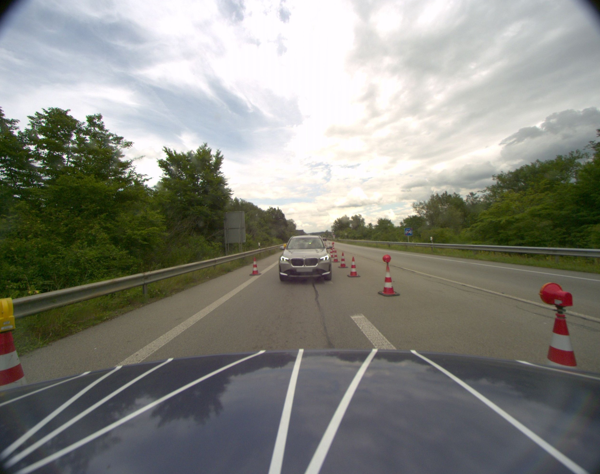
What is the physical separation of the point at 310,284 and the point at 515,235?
1558 centimetres

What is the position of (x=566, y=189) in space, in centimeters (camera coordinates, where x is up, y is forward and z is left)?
(321, 1459, -1800)

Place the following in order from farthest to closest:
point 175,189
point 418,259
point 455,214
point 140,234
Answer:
point 455,214 → point 175,189 → point 418,259 → point 140,234

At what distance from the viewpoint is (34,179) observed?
781 cm

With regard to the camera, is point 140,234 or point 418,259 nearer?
point 140,234

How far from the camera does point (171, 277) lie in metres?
6.74

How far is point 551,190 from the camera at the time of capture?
1698 centimetres

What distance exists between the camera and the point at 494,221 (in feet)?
50.4

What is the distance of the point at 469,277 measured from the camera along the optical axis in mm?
8060

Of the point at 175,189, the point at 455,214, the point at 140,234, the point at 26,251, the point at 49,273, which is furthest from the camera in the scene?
the point at 455,214

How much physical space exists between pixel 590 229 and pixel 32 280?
77.6 feet

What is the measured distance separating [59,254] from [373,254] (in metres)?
17.8

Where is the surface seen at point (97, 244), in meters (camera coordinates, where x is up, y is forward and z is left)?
(-0.26, 7.75, 7.16)

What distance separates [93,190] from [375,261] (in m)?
13.6

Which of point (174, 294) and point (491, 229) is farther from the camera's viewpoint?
point (491, 229)

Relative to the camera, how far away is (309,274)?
6752 millimetres

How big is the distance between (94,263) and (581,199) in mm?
24908

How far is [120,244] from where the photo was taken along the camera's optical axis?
312 inches

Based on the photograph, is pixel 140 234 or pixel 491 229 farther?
pixel 491 229

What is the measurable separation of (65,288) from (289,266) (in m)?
5.81

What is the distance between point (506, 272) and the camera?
8.60m

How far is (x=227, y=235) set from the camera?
1706cm

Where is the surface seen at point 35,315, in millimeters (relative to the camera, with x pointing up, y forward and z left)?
(-1255, 3511, 4247)
